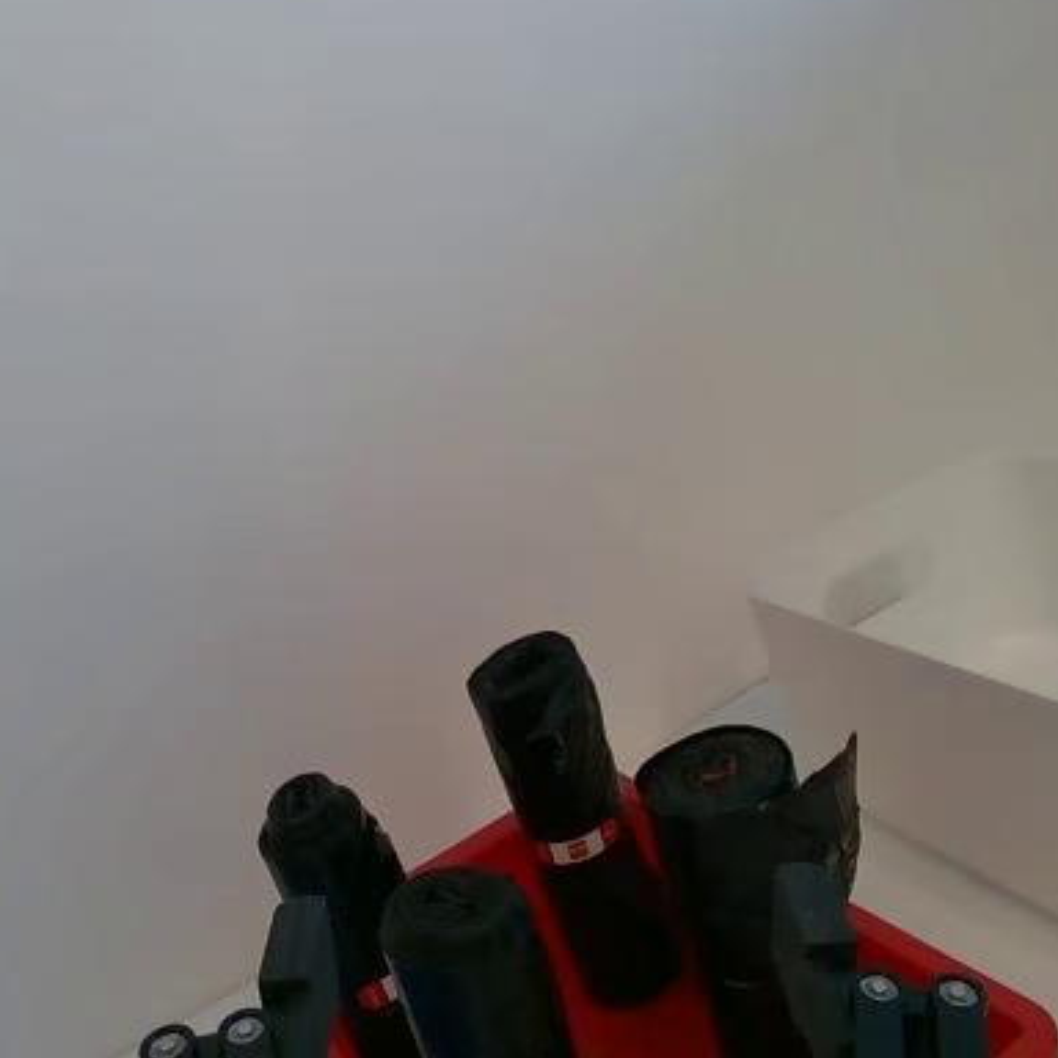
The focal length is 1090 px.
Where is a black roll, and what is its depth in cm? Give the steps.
Pixel: (464, 949)
Edge pixels: (418, 1037), (556, 988)
Span in pixels = √((556 - 418)² + (1037 - 988)²) = 146 px
Physical span ≈ 3.8 cm
Distance from the camera = focal length · physical span / span in pixels = 1090 · 3.8 / 146 = 28.4 cm
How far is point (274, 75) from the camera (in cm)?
47.4
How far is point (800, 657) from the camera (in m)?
0.506
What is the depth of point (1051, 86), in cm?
70.4
